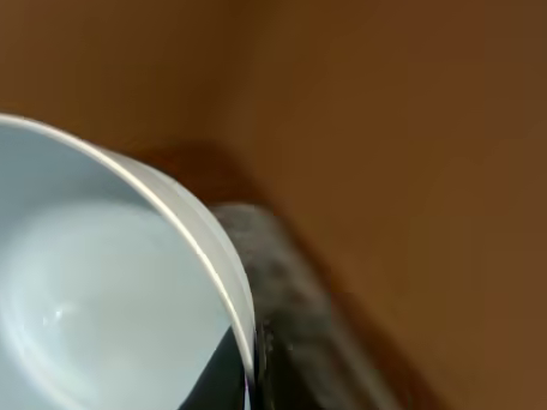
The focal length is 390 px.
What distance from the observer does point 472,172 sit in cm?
35.2

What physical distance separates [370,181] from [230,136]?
206 millimetres

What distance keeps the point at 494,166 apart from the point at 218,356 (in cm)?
33.8

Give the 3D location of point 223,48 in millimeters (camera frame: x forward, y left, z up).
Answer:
(441, 58, 180)

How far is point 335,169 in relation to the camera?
0.435 metres

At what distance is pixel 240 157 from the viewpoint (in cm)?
52.4

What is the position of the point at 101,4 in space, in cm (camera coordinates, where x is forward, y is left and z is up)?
(35.0, 16.1, 18.8)

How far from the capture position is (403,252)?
1.362 ft

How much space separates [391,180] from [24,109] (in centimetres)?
38.0

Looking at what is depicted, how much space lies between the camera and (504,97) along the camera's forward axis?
1.053ft

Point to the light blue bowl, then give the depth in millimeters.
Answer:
[50,284], 133 millimeters

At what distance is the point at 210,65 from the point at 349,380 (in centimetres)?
37.0

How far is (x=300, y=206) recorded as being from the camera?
0.482 metres

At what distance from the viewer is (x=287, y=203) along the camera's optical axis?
19.40 inches

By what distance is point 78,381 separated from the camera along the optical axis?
13.6 cm

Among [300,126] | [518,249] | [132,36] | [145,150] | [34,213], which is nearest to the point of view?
[34,213]

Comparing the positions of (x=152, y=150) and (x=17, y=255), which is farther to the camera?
(x=152, y=150)

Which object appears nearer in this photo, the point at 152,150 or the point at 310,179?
the point at 310,179
